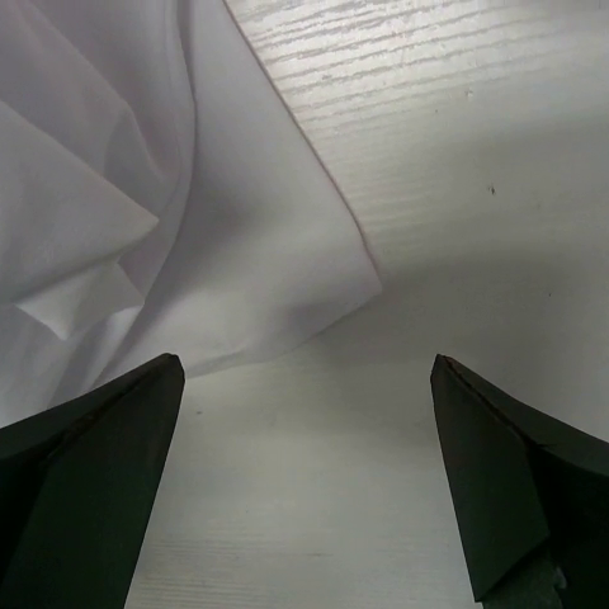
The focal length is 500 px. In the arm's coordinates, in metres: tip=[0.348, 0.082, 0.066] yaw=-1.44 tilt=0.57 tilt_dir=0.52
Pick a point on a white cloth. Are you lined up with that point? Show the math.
White cloth: at (108, 70)
Going straight down, the gripper lands at: (345, 304)
Gap right in the picture ≈ -0.091 m
Gap up in the picture ≈ 0.087 m
Picture right, in the arm's axes = (cos(yaw), sin(yaw)) = (cos(-1.44), sin(-1.44)) = (0.130, -0.991)
Picture up, in the arm's axes = (-sin(yaw), cos(yaw)) = (0.991, 0.130)
Move = gap right * picture right + gap up * picture up = -0.091 * (0.130, -0.991) + 0.087 * (0.991, 0.130) = (0.074, 0.101) m
Target = tip + move = (0.348, 0.082) + (0.074, 0.101) = (0.422, 0.183) m
Distance to move = sqrt(0.074^2 + 0.101^2) = 0.125 m
Lined up (within 0.02 m)? 0.125 >= 0.02, so no
